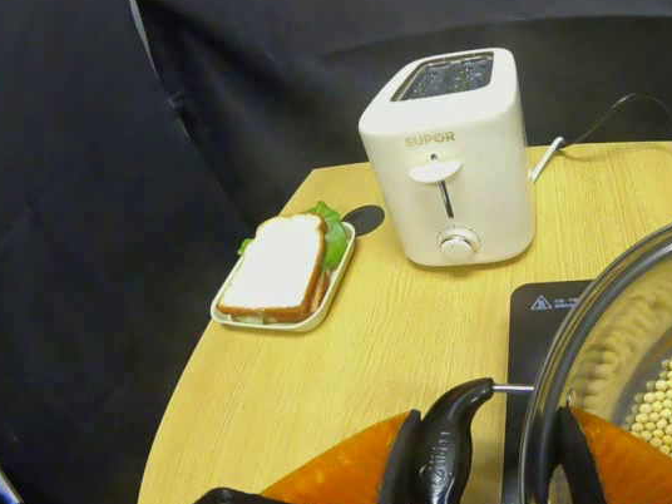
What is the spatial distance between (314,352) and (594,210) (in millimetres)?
303

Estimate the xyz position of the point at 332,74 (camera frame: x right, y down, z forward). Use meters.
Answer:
(-0.025, -0.278, 0.524)

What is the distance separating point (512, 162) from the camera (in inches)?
10.12

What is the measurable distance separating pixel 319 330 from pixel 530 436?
9.68 inches

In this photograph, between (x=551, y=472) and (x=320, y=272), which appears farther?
(x=320, y=272)

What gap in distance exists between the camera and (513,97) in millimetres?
235

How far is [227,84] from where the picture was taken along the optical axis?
1.906ft

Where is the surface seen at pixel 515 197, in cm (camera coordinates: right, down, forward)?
(13.4, -4.8, 27.8)

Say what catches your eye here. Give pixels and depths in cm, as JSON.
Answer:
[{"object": "black induction cooktop", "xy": [543, 317], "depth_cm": 21.4}, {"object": "small tray", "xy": [292, 327], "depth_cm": 33.3}]

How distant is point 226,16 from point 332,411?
0.591 metres

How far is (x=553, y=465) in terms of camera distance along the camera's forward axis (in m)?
0.096

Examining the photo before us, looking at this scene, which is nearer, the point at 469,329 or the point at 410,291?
the point at 469,329

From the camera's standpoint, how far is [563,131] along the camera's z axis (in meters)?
0.460

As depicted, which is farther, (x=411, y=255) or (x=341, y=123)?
(x=341, y=123)

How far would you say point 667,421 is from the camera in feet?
0.409

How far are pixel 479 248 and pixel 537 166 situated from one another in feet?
0.625

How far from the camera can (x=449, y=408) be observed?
0.426ft

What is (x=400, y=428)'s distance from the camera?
128 millimetres
